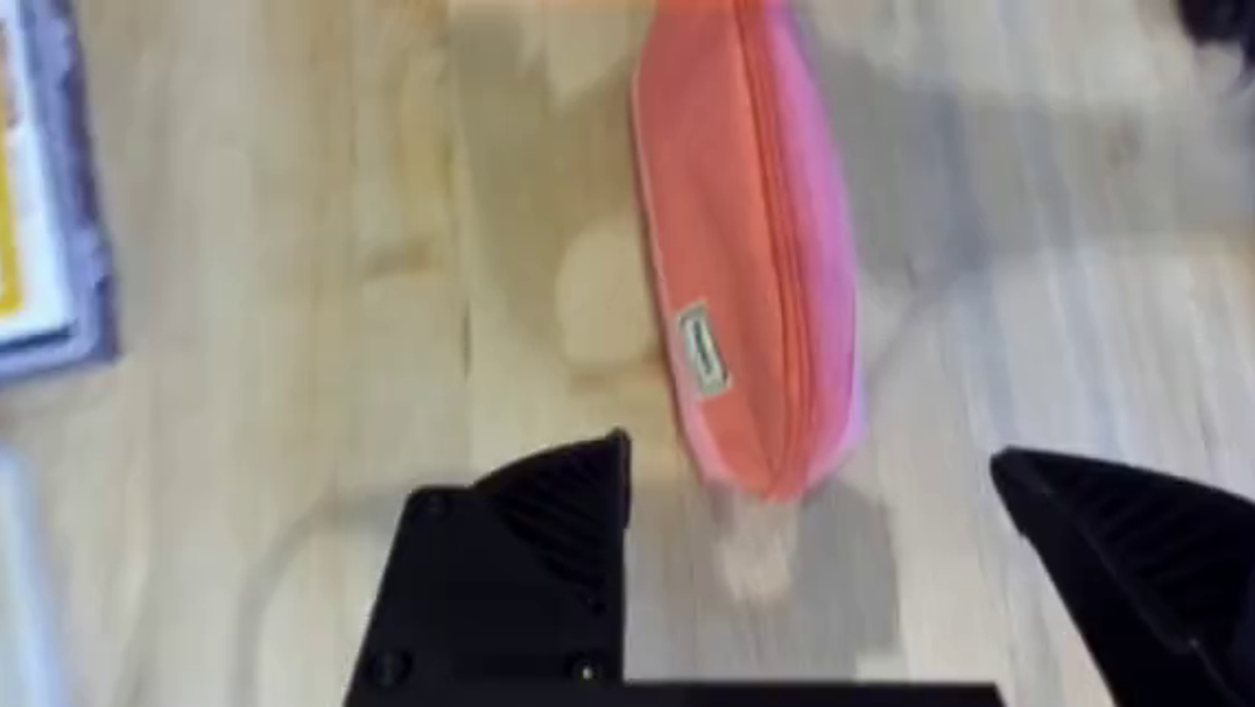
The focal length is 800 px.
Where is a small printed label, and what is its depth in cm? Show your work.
Pixel: (701, 344)
Edges: (688, 309), (716, 392)
Size in pixels = √((716 − 688)² + (392 − 309)²) = 88 px
Real size ≈ 3.6 cm
Depth = focal length × real size ÷ size in pixels = 800 × 3.6 ÷ 88 = 32.7 cm
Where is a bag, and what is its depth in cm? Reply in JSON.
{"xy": [736, 153], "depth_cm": 28.9}
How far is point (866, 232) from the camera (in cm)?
38.4
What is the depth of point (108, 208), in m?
0.363
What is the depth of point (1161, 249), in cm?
39.2
